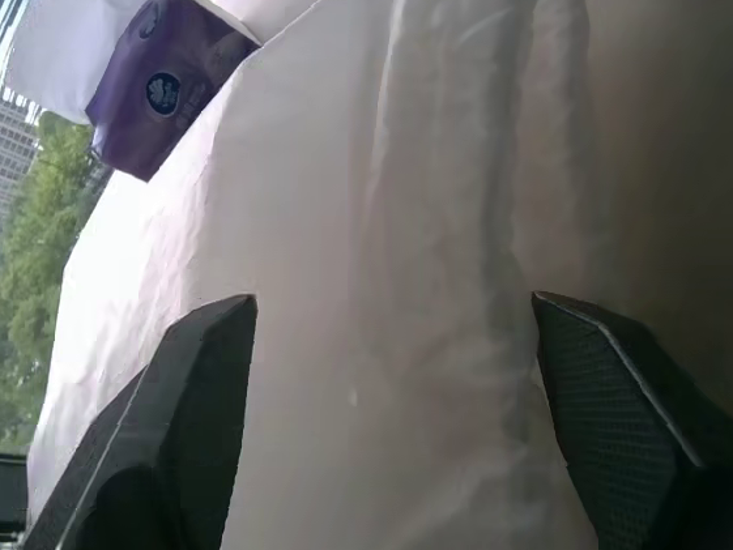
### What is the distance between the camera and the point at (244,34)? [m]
about 0.315 m

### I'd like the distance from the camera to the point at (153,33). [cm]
about 30.0 cm

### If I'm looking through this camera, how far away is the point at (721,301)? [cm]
about 8.4 cm

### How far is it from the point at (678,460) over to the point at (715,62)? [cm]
about 8.8 cm

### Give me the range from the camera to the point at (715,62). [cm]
about 10.7 cm

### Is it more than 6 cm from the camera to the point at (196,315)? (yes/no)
yes

